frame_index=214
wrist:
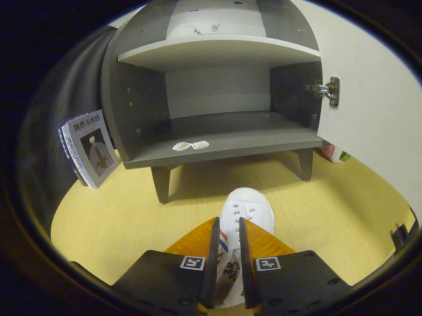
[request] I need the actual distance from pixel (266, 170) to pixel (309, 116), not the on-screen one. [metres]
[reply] 0.180
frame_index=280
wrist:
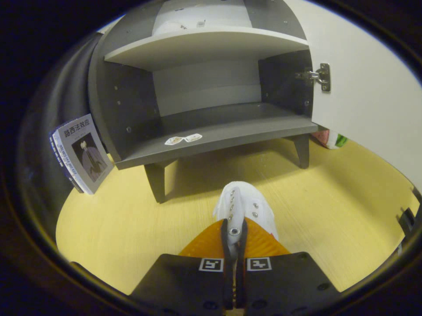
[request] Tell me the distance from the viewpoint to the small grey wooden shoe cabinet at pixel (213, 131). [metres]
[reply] 0.227
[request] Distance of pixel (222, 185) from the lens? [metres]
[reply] 0.282
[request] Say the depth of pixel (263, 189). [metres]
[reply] 0.252
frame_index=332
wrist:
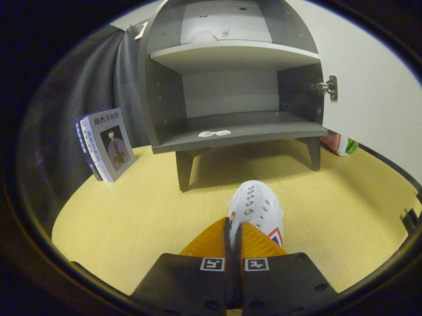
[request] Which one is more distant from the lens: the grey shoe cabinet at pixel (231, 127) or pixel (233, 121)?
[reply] pixel (233, 121)
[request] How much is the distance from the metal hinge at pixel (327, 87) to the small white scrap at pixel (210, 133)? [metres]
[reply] 0.260
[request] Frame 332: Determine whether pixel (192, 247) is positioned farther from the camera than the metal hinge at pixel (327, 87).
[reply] no
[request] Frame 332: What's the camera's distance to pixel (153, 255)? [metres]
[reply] 0.166
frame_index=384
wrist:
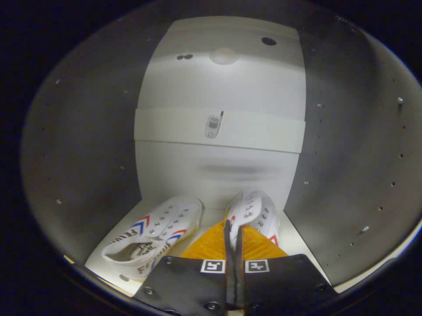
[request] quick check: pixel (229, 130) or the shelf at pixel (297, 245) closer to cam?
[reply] shelf at pixel (297, 245)
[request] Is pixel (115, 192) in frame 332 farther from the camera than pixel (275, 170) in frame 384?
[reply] yes
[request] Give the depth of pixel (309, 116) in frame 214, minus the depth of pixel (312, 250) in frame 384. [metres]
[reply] 0.111
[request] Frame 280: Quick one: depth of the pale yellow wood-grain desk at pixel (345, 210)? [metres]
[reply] 0.155
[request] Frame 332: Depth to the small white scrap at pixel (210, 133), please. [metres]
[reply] 0.268
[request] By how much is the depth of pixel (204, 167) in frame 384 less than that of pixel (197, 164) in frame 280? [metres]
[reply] 0.082
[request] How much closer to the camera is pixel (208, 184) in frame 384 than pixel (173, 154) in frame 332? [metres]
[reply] 0.220
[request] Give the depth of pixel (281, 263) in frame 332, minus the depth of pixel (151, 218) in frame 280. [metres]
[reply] -0.187
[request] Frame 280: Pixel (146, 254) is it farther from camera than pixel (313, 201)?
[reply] no
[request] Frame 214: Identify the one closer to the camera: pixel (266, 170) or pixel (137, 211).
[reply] pixel (137, 211)
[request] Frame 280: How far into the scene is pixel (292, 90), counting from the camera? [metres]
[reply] 0.257
